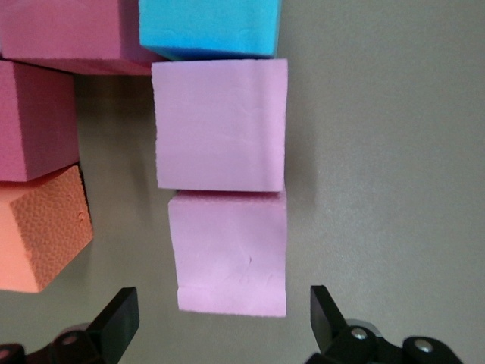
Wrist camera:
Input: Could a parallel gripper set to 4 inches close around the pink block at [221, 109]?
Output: yes
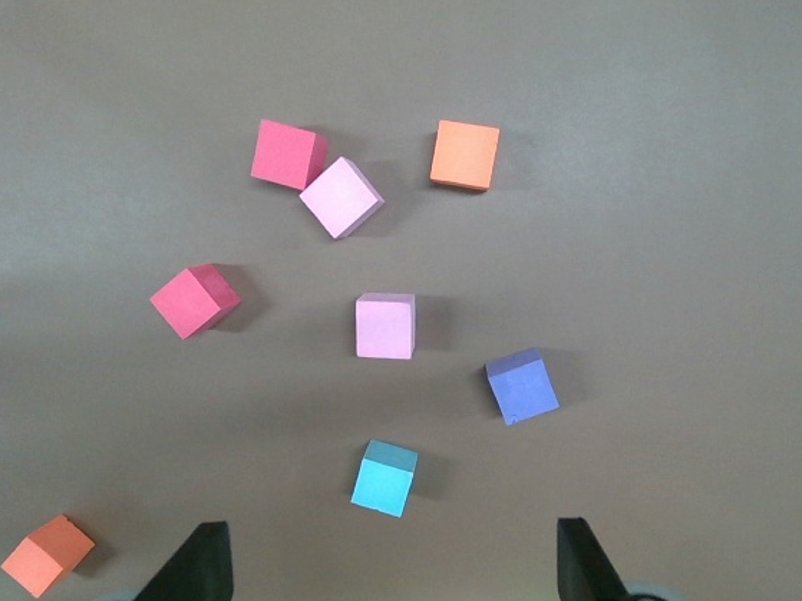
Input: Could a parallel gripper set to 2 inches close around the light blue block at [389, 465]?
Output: no
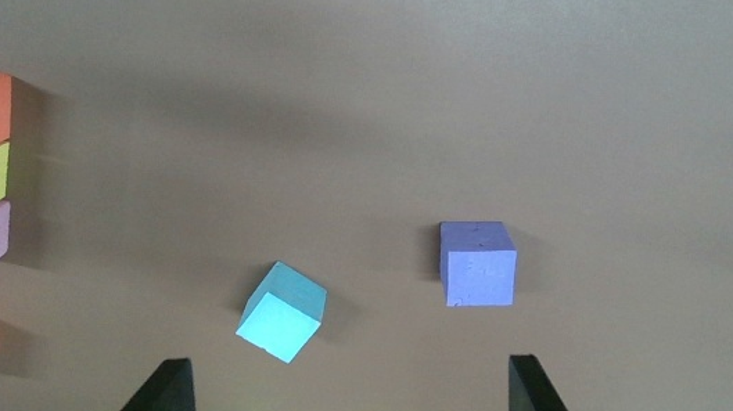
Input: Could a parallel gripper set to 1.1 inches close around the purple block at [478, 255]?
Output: no
